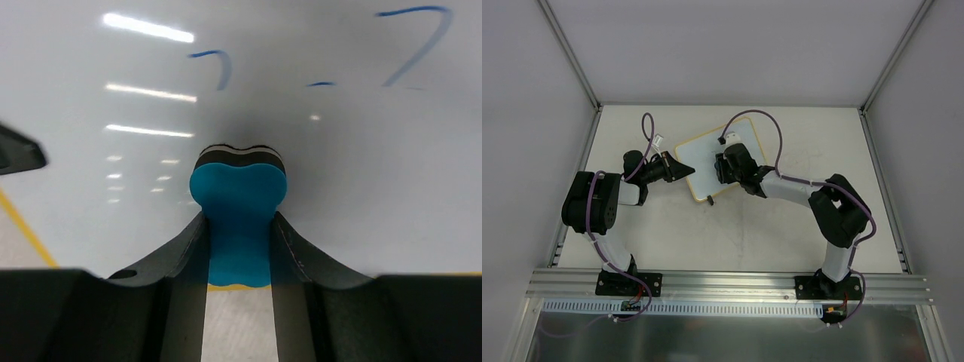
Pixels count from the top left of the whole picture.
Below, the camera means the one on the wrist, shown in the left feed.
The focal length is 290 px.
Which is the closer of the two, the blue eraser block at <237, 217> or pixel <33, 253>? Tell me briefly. That would be the blue eraser block at <237, 217>.
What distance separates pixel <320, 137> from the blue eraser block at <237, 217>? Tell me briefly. That's roughly 2.3 inches.
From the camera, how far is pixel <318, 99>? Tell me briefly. Around 5.4 inches.
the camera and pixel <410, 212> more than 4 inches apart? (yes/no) Yes.
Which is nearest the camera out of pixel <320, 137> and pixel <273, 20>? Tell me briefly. The nearer one is pixel <273, 20>.
